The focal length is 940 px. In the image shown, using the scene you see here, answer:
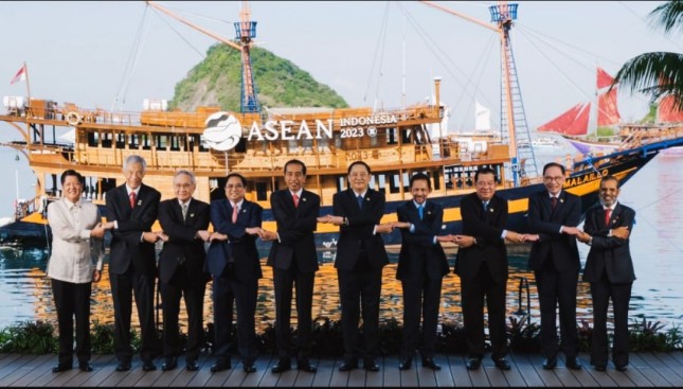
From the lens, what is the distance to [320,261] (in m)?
29.0

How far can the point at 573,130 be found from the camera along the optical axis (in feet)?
174

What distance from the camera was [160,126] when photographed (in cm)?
3056

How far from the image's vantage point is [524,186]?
30.6 m

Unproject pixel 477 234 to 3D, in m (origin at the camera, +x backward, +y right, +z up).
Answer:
(-7.55, 1.09, -0.32)

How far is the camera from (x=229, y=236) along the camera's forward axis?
7492 mm

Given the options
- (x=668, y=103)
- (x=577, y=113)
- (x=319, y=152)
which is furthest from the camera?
(x=577, y=113)

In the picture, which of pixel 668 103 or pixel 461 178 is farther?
pixel 461 178

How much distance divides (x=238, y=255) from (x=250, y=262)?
11cm

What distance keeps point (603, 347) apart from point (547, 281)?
2.18 feet

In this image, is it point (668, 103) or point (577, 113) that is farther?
point (577, 113)

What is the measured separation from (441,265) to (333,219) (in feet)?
3.27

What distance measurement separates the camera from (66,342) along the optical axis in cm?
758

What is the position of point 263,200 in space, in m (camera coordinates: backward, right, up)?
(-31.20, -2.59, -0.21)

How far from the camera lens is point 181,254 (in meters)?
7.55

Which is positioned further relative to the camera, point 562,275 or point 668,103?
point 668,103

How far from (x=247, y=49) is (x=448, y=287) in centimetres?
2081

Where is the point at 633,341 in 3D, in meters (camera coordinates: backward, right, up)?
(-8.10, 2.51, -1.26)

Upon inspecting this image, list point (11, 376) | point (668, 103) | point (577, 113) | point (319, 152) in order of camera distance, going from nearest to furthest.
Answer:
point (11, 376)
point (668, 103)
point (319, 152)
point (577, 113)

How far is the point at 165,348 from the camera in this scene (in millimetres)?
7605

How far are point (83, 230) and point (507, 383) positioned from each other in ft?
11.5

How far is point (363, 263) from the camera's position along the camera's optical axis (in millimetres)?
7562

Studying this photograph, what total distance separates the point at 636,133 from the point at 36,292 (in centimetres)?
2017
